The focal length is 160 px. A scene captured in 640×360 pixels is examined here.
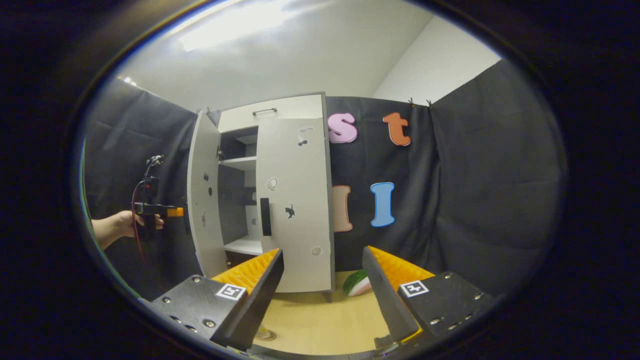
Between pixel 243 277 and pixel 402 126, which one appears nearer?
pixel 243 277

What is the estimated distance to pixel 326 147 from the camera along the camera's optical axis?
1.978ft

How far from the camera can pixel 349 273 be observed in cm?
92.4

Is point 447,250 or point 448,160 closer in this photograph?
point 447,250

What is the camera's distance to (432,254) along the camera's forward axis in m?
0.880

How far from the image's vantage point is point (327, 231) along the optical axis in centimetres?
57.0

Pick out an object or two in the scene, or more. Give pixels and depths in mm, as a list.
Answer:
- cabinet (273,112): 633 mm

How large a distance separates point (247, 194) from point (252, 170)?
16.4 centimetres

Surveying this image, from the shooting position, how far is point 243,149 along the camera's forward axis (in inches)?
33.99

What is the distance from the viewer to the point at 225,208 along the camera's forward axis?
661 millimetres

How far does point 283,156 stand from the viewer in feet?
1.982

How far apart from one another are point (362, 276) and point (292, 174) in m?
0.676

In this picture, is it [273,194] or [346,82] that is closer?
[273,194]

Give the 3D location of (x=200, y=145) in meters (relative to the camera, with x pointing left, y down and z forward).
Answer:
(0.468, -0.172, 0.480)

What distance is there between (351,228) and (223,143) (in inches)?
35.78

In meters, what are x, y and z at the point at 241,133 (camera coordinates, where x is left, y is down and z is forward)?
(0.386, -0.279, 0.681)

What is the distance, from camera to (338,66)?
1726 mm

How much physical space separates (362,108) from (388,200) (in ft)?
2.443
